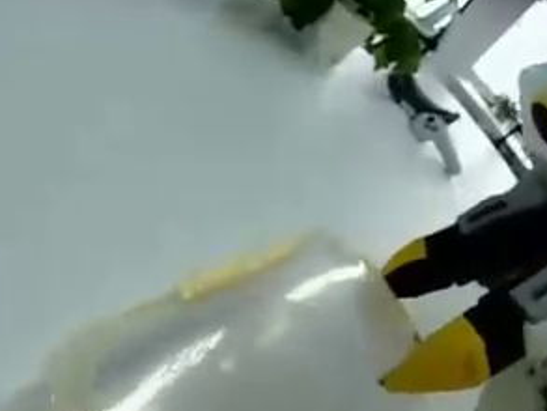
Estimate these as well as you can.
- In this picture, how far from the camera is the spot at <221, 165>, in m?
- 0.317 meters
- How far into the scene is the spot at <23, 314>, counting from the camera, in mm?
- 159 millimeters
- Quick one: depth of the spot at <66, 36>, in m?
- 0.320 meters
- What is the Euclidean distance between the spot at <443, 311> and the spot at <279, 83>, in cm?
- 33.1 centimeters
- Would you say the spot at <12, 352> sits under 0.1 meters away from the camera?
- no
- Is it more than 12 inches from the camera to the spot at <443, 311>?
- yes
